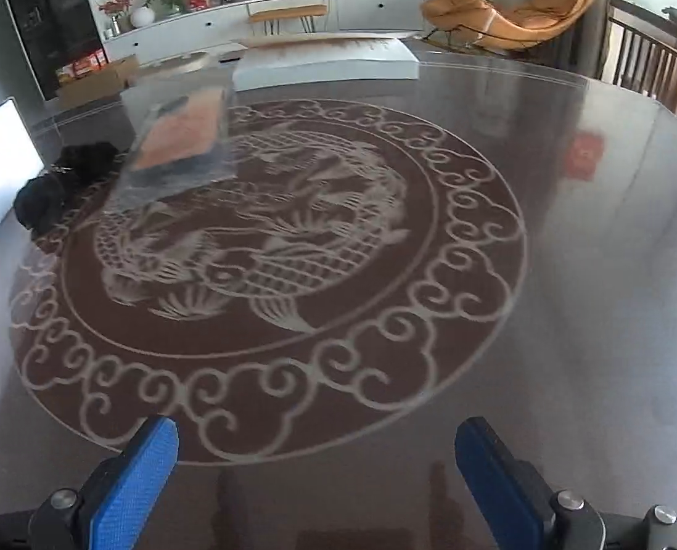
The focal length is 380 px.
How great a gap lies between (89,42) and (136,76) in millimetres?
749

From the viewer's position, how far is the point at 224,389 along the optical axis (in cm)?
15.4

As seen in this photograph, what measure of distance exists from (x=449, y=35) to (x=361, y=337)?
6.998 feet

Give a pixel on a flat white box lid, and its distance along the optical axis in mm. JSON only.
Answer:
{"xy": [325, 58], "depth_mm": 382}

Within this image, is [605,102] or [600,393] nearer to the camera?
[600,393]

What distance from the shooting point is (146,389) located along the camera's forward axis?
154 mm

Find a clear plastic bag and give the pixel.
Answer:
(183,139)

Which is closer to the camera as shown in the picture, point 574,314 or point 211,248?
point 574,314

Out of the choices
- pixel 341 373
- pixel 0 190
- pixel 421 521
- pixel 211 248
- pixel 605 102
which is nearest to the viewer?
pixel 421 521

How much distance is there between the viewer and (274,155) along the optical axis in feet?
0.93

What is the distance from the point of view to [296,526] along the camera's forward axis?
0.12 meters

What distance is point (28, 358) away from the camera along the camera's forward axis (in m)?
0.17

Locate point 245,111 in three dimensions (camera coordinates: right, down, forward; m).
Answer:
(-0.090, -0.165, 0.348)

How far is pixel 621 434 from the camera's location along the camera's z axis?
12.7 cm

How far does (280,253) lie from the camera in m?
0.21

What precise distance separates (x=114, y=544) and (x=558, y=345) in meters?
0.19

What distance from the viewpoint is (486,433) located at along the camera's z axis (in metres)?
0.10

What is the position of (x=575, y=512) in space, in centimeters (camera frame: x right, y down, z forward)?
(5.4, 5.0, 6.0)

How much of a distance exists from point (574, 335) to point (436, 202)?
116mm
